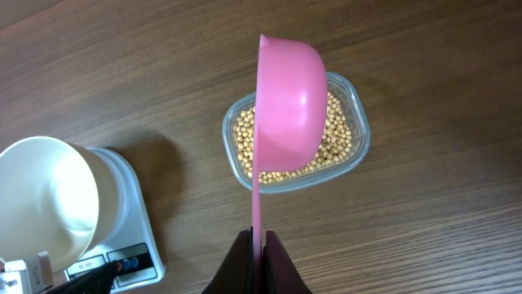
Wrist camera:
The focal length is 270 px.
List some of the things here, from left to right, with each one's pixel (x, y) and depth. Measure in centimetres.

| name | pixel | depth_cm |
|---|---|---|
| white bowl | [58, 198] | 38.1 |
| white kitchen scale | [130, 243] | 38.0 |
| clear plastic container | [354, 112] | 29.1 |

